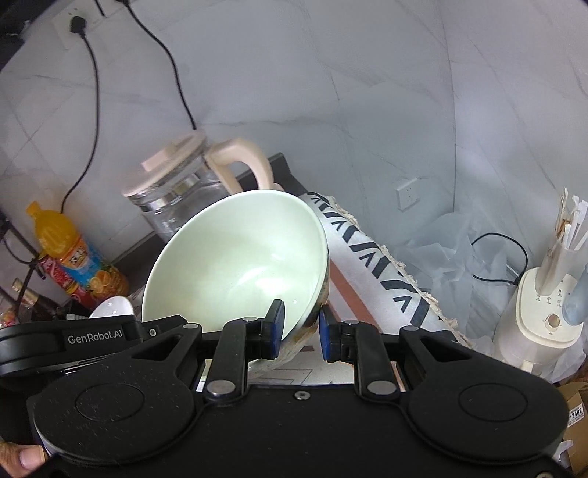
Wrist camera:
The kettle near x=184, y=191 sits 32.1 centimetres from the camera.
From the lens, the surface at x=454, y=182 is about 85.8 centimetres away.
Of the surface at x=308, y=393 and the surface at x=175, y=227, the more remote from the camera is the surface at x=175, y=227.
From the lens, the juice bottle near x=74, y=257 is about 37.7 centimetres away.
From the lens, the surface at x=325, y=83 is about 49.2 centimetres away.
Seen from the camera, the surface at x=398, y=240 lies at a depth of 89.5 centimetres.
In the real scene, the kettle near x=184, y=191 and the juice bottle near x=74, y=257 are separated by 29.6 centimetres, point to point.
